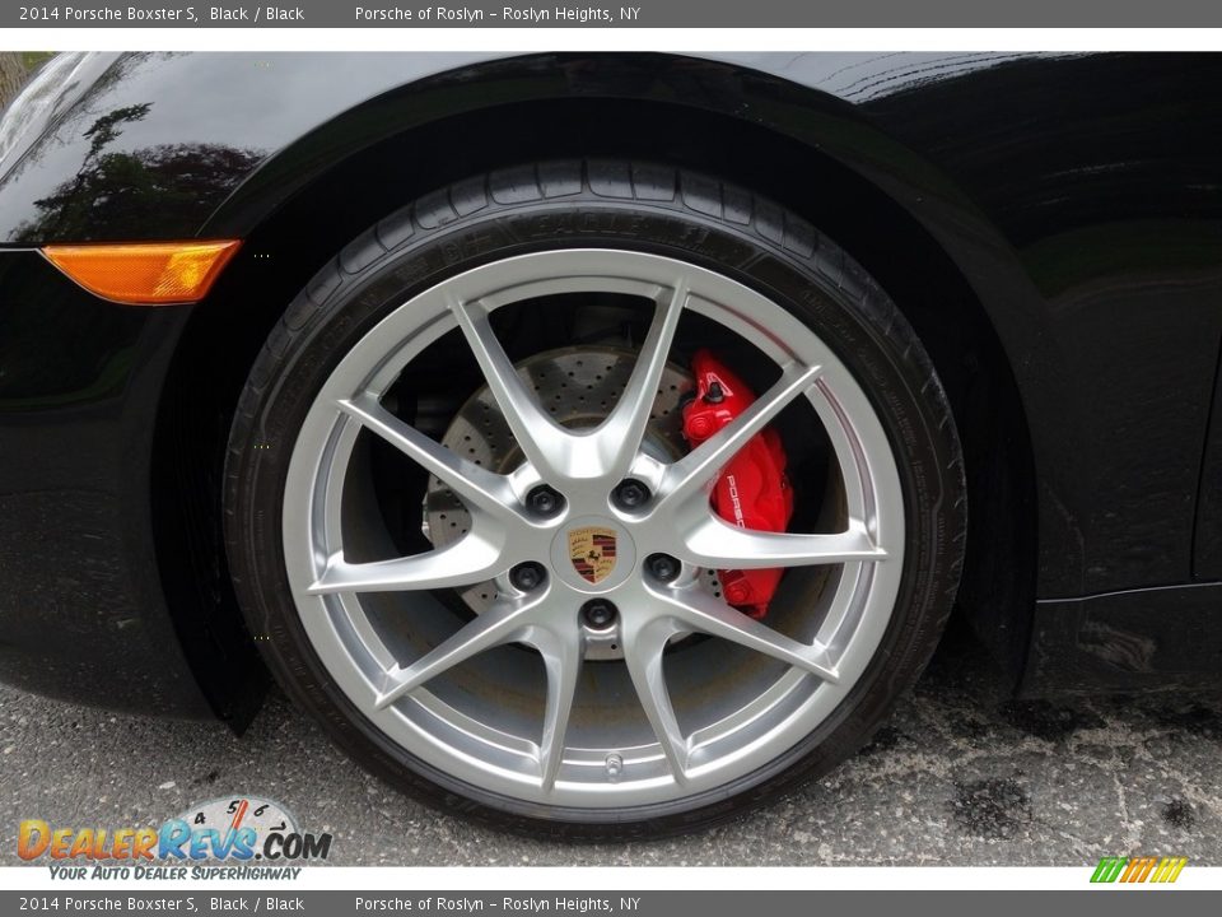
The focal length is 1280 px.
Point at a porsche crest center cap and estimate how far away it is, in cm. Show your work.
Location: (593, 554)
Opposite edges: (551, 550), (635, 559)
Size in the image = √((635 − 551)² + (559 − 550)²) = 84 px
Real size ≈ 7.4 cm
Distance from the camera = focal length × real size ÷ size in the image = 1280 × 7.4 ÷ 84 = 112.8 cm
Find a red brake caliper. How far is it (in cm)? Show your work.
Location: (742, 475)
Opposite edges: (707, 350), (765, 613)
Size in the image = √((765 − 707)² + (613 − 350)²) = 269 px
Real size ≈ 25.0 cm
Distance from the camera = focal length × real size ÷ size in the image = 1280 × 25.0 ÷ 269 = 119.0 cm
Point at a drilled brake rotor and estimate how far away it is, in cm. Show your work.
Location: (572, 408)
Opposite edges: (434, 545), (674, 364)
Size in the image = √((674 − 434)² + (545 − 364)²) = 301 px
Real size ≈ 28.6 cm
Distance from the camera = focal length × real size ÷ size in the image = 1280 × 28.6 ÷ 301 = 121.6 cm
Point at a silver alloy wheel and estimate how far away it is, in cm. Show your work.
Location: (588, 504)
Opposite edges: (283, 515), (899, 581)
Size in the image = √((899 − 283)² + (581 − 515)²) = 620 px
Real size ≈ 54.8 cm
Distance from the camera = focal length × real size ÷ size in the image = 1280 × 54.8 ÷ 620 = 113.1 cm
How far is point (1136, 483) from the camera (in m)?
1.090
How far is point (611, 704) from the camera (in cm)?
126.4
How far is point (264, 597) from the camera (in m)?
1.136
